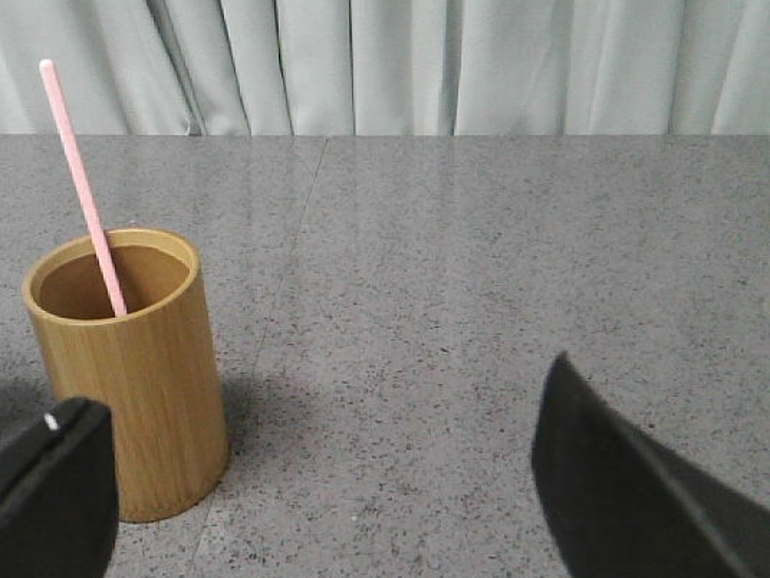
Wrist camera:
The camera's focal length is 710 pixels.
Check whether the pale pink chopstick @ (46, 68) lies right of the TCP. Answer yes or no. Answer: no
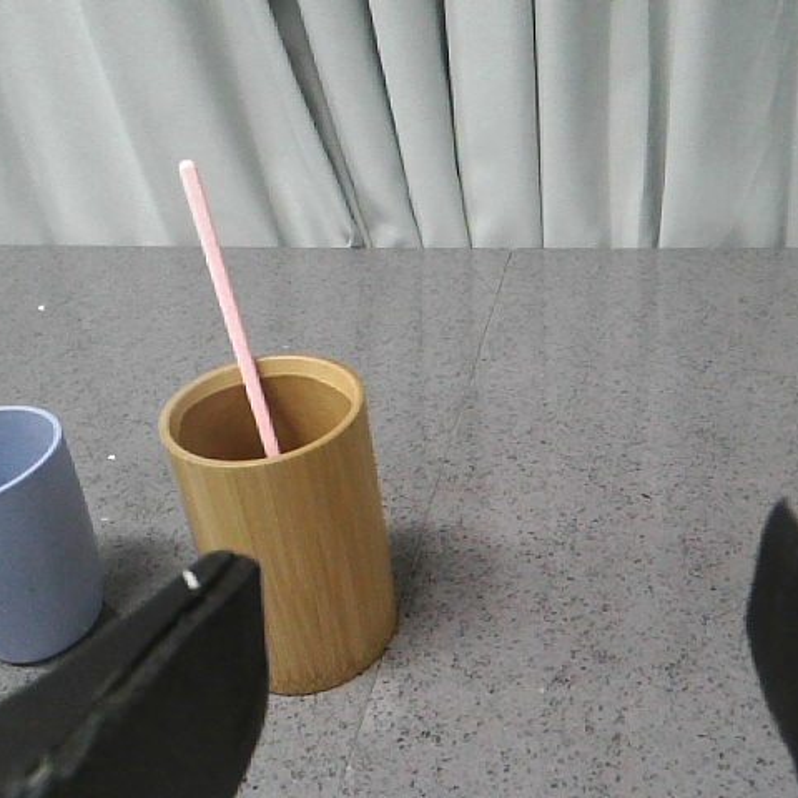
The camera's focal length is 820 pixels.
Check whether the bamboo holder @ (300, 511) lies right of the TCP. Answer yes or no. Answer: no
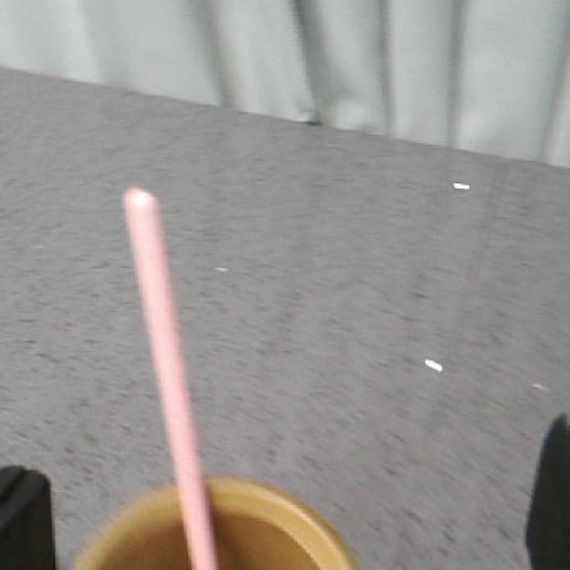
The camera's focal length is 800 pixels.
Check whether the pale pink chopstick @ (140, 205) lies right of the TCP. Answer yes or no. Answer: no
